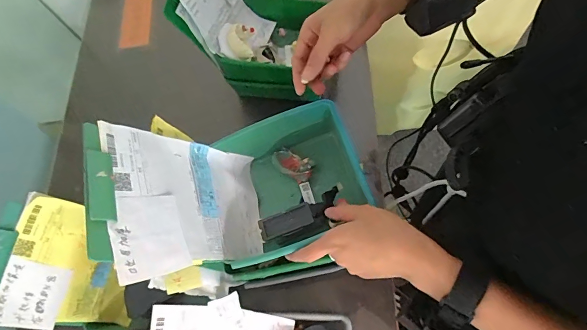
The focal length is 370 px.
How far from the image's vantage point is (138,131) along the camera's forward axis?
39.7 cm

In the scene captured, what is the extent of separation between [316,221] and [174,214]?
0.154m

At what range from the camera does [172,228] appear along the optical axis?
14.60 inches

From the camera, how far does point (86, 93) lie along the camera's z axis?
714mm

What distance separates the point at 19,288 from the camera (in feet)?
1.456

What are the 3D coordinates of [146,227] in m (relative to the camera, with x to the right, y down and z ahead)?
(-0.139, 0.059, 0.349)

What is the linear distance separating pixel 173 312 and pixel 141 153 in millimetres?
180

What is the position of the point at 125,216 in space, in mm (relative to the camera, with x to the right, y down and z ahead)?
(-155, 47, 339)

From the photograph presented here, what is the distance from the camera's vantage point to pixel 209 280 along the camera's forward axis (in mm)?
447

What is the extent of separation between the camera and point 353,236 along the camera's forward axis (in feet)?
1.155

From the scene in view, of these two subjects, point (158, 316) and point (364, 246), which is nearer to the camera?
point (364, 246)

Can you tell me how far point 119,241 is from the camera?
325 millimetres

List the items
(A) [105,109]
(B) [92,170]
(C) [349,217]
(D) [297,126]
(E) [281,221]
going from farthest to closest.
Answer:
(A) [105,109] → (D) [297,126] → (E) [281,221] → (C) [349,217] → (B) [92,170]

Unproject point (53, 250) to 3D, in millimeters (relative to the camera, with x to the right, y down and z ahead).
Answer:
(-311, 110, 476)

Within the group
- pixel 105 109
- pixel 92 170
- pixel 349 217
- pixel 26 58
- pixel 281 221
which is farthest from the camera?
pixel 26 58

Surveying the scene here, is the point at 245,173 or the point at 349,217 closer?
the point at 349,217

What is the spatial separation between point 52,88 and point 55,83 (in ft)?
0.090

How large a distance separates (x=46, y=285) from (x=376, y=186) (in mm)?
492

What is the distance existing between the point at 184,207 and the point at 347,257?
18.2cm

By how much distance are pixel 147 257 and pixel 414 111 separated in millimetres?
1070

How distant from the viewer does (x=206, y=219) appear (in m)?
0.427

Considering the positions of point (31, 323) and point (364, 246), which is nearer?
point (364, 246)

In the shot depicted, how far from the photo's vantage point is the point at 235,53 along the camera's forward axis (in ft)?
1.871
